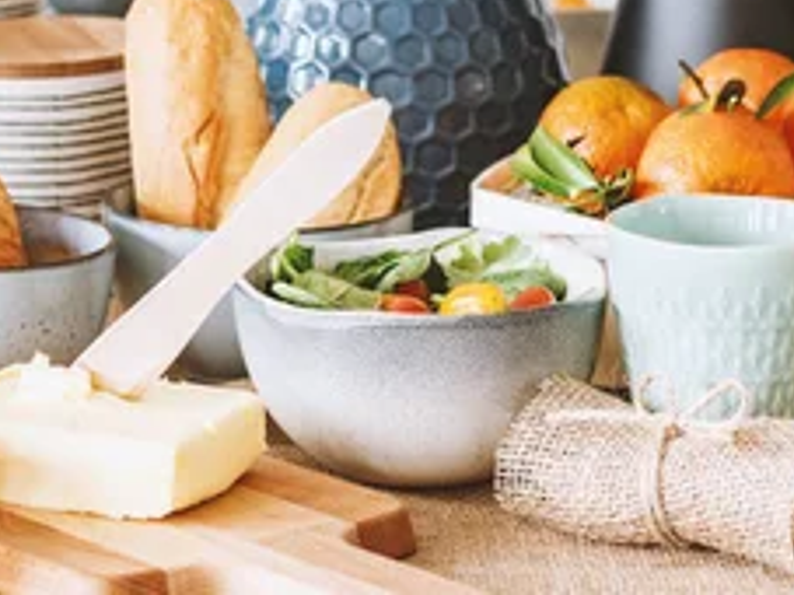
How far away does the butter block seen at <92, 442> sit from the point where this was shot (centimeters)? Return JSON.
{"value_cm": 171.8}
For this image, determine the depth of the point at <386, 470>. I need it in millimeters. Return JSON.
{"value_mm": 1802}
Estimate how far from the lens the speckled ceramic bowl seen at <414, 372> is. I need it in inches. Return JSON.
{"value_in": 69.9}
